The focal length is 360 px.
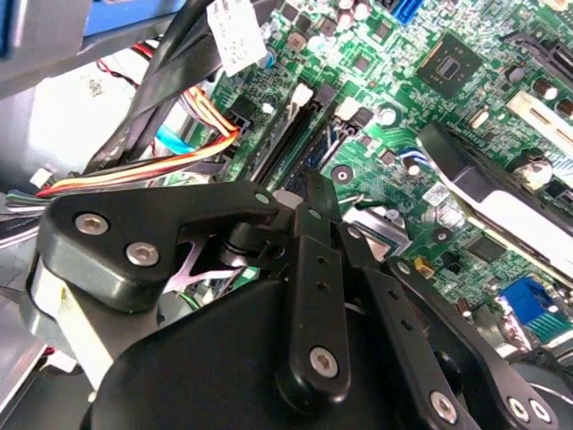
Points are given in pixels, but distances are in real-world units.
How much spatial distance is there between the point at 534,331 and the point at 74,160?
11.89 inches

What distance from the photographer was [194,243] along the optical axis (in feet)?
0.333

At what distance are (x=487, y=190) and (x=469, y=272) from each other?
0.131 metres

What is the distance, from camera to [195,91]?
0.132m

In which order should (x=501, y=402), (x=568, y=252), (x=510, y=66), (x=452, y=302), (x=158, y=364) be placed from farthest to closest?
(x=452, y=302), (x=510, y=66), (x=568, y=252), (x=501, y=402), (x=158, y=364)

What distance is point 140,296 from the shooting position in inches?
2.83

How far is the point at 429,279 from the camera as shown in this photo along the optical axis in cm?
23.4

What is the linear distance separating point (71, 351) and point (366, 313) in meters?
0.073

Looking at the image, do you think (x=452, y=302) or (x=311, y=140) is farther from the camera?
(x=452, y=302)

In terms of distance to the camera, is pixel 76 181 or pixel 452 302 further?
pixel 452 302

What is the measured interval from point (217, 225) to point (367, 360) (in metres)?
0.054

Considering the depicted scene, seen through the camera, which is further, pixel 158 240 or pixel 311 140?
pixel 311 140

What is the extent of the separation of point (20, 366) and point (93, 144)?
0.123 metres

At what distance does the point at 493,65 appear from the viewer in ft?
0.521

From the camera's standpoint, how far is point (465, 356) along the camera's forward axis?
0.096 meters

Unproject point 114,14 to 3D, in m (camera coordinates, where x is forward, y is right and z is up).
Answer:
(0.077, -0.038, 0.044)

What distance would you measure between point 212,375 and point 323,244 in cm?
6.1

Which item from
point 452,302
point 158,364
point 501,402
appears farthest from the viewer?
point 452,302

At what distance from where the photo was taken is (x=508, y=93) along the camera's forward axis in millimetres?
165

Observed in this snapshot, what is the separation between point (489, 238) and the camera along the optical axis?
8.32 inches

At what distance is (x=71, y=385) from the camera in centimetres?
25.4

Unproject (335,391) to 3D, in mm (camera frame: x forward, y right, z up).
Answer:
(61, 9, -31)

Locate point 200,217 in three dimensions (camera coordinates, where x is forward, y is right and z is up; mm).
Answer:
(96, -23, -1)
